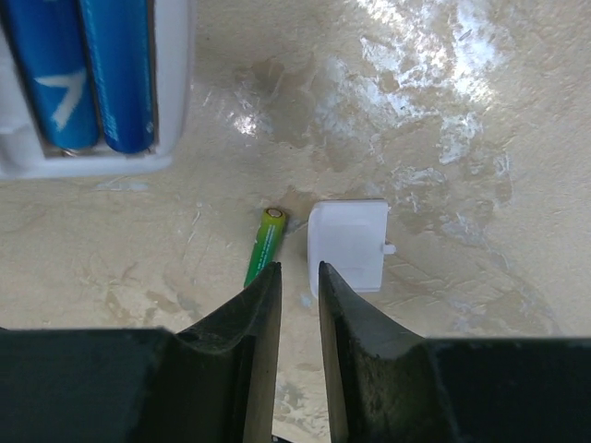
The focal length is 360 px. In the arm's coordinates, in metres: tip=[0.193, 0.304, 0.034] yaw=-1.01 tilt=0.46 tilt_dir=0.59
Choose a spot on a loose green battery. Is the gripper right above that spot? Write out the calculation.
Loose green battery: pixel (264, 242)
Spot straight below the gripper: (300, 245)
Offset right in the picture ≈ -0.015 m
Offset up in the picture ≈ 0.006 m
Picture right, in the arm's axes = (cos(yaw), sin(yaw)) = (cos(-1.01), sin(-1.01)) = (0.532, -0.847)
Picture up, in the arm's axes = (-sin(yaw), cos(yaw)) = (0.847, 0.532)
Move = offset right × picture right + offset up × picture up = -0.015 × (0.532, -0.847) + 0.006 × (0.847, 0.532) = (-0.003, 0.016) m
New position = tip + move = (0.193, 0.304) + (-0.003, 0.016) = (0.190, 0.320) m
Distance to move = √((-0.003)² + 0.016²) = 0.016 m
Lined up (within 0.02 m)? 0.016 < 0.02, so yes
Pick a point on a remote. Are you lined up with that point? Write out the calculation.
Remote: pixel (170, 101)
Spot straight below the gripper: (300, 245)
Offset right in the picture ≈ -0.022 m
Offset up in the picture ≈ 0.072 m
Picture right, in the arm's axes = (cos(yaw), sin(yaw)) = (cos(-1.01), sin(-1.01)) = (0.532, -0.847)
Picture up, in the arm's axes = (-sin(yaw), cos(yaw)) = (0.847, 0.532)
Move = offset right × picture right + offset up × picture up = -0.022 × (0.532, -0.847) + 0.072 × (0.847, 0.532) = (0.049, 0.057) m
New position = tip + move = (0.193, 0.304) + (0.049, 0.057) = (0.242, 0.361) m
Distance to move = √(0.049² + 0.057²) = 0.075 m
Lined up (within 0.02 m)? 0.075 ≥ 0.02, so no
